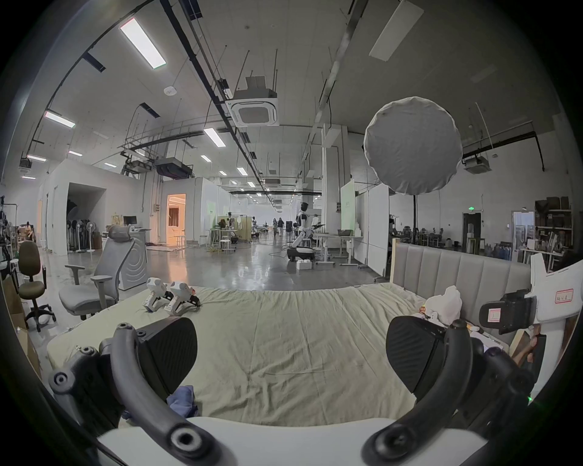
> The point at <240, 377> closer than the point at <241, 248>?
yes
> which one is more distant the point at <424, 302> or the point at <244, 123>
point at <244, 123>
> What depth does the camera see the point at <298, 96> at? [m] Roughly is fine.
4.4
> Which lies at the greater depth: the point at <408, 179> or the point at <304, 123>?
point at <304, 123>
